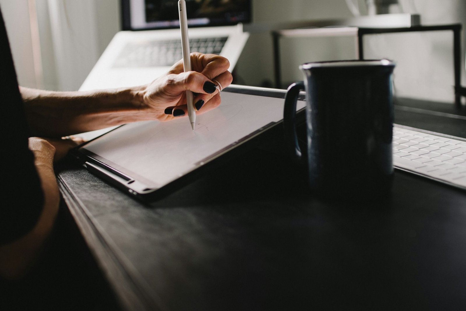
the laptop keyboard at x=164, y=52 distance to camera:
1085 millimeters
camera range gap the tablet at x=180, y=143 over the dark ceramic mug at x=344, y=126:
129 millimeters
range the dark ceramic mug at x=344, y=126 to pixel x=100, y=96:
384 millimeters
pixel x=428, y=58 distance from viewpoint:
1059 millimeters
